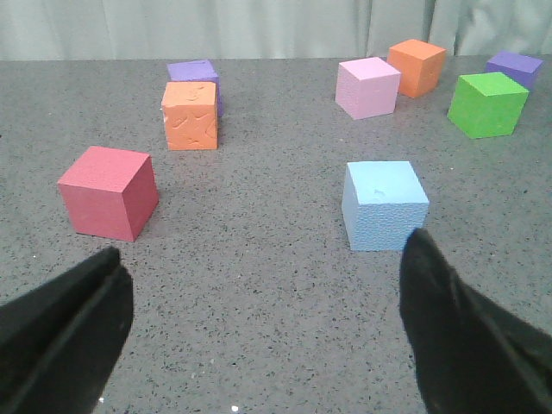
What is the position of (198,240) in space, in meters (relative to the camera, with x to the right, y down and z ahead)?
(-0.074, 0.050, 0.400)

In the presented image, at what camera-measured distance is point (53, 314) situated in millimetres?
72

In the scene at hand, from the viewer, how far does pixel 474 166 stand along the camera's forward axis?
1.639ft

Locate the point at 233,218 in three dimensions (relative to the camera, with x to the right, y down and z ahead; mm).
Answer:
(-44, 31, 424)

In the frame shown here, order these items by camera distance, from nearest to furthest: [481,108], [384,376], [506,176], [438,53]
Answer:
[384,376], [506,176], [481,108], [438,53]

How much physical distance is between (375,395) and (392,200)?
0.495 ft

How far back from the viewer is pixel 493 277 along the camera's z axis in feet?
1.214

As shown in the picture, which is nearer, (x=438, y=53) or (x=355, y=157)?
(x=355, y=157)

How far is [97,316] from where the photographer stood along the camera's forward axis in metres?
0.084

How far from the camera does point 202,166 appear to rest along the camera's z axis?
49.2 centimetres

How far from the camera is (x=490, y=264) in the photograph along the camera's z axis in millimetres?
381

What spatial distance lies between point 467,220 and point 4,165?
511 mm

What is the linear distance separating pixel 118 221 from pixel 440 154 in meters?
0.374

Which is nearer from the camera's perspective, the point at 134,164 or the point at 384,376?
the point at 384,376

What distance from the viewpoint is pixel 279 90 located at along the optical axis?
650mm

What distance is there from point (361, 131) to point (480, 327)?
0.499 m

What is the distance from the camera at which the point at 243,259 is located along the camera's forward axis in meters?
0.382

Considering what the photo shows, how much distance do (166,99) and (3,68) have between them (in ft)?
1.307

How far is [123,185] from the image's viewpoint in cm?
36.6

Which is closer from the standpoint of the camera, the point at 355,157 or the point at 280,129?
the point at 355,157

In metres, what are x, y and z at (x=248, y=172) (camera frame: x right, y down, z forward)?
(-0.032, -0.018, 0.486)

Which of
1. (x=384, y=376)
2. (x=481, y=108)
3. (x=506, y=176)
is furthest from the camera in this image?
(x=481, y=108)

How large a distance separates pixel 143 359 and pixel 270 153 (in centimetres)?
27.9
